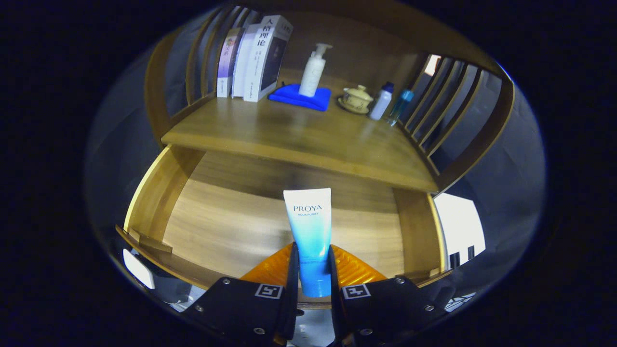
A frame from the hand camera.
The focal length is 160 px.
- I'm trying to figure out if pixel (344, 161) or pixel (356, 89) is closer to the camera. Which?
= pixel (344, 161)
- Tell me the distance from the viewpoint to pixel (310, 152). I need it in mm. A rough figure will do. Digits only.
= 227
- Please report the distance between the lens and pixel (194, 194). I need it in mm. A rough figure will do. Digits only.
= 237
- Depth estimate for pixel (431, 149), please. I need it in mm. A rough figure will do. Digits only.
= 275
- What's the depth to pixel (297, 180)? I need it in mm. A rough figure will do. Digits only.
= 319
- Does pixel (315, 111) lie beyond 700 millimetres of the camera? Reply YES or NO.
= NO
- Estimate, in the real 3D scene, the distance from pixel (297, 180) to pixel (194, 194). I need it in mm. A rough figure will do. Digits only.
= 213
